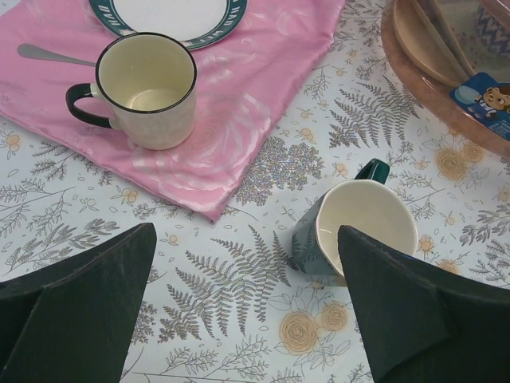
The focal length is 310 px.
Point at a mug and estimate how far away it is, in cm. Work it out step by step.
Pixel: (146, 71)
Opposite edges: (121, 129), (162, 34)
Size in pixels = √((162 − 121)² + (129 − 34)²) = 103 px
Real size ≈ 9.9 cm
Depth = focal length × real size / size in pixels = 310 × 9.9 / 103 = 29.8 cm
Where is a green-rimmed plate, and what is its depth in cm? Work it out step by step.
Pixel: (199, 23)
Opposite edges: (104, 25), (237, 25)
Size in pixels = 237 − 104 = 133 px
Real size ≈ 16.0 cm
Depth = focal length × real size / size in pixels = 310 × 16.0 / 133 = 37.3 cm
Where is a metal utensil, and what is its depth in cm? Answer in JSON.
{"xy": [29, 51], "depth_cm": 36.6}
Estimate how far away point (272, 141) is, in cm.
37.6
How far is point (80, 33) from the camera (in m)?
0.38
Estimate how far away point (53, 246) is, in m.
0.31
